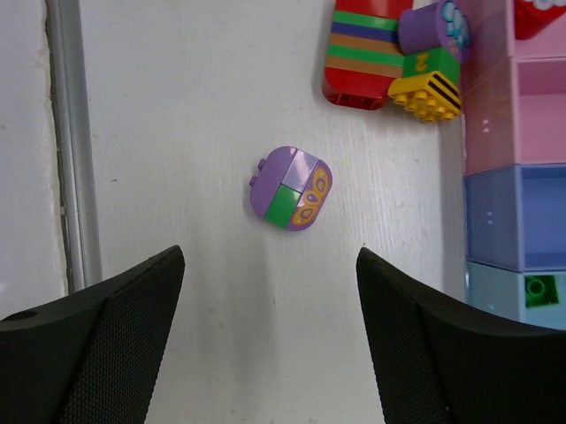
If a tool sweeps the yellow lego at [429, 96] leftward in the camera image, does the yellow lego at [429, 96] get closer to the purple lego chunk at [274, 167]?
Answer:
Yes
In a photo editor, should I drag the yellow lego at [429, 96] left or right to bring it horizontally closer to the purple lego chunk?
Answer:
Left
